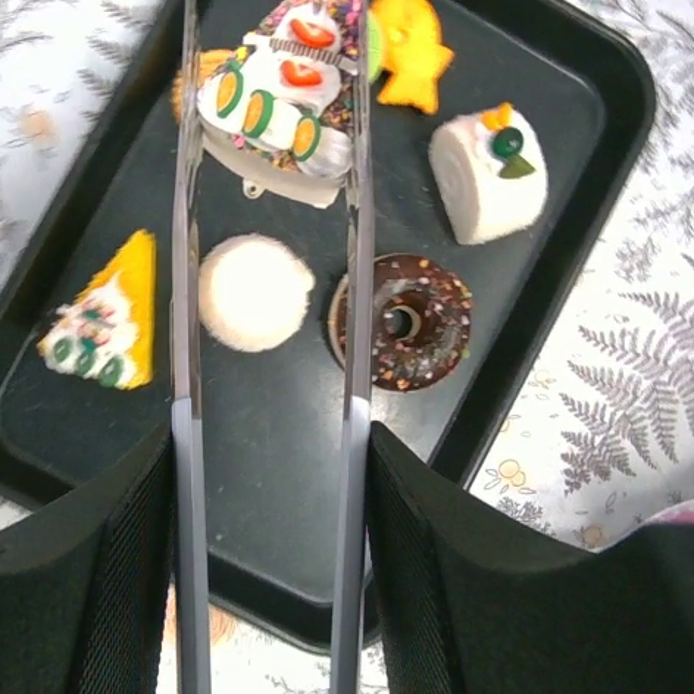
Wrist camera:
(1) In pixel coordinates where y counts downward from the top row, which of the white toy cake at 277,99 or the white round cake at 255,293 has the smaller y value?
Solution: The white toy cake
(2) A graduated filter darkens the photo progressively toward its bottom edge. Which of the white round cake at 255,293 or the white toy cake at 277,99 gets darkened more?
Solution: The white round cake
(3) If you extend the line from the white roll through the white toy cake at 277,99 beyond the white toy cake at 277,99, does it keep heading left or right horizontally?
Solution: Left
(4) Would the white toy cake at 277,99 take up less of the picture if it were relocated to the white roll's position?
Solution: Yes
